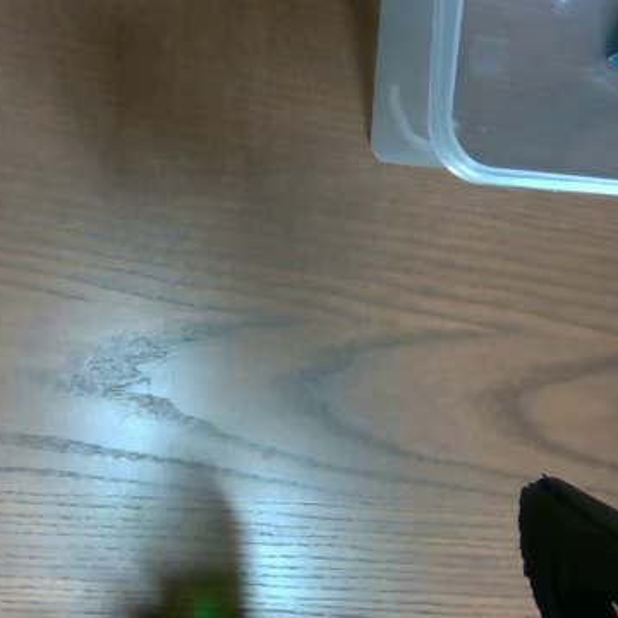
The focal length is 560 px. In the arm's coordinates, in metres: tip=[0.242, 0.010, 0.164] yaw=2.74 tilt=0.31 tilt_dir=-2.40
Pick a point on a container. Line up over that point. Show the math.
Container: at (510, 105)
Where the gripper would land: (203, 316)
Error right in the picture ~ 0.146 m
Error up in the picture ~ 0.101 m
Picture right, in the arm's axes = (cos(yaw), sin(yaw)) = (cos(2.74), sin(2.74)) = (-0.920, 0.391)
Picture up, in the arm's axes = (-sin(yaw), cos(yaw)) = (-0.391, -0.920)
Move = error right * picture right + error up * picture up = 0.146 * (-0.920, 0.391) + 0.101 * (-0.391, -0.920) = (-0.174, -0.036) m
Goal = tip + move = (0.242, 0.010) + (-0.174, -0.036) = (0.068, -0.026) m
Length of the move = sqrt((-0.174)**2 + (-0.036)**2) = 0.178 m
Lined up before moving (within 0.02 m)? 0.178 >= 0.02, so no
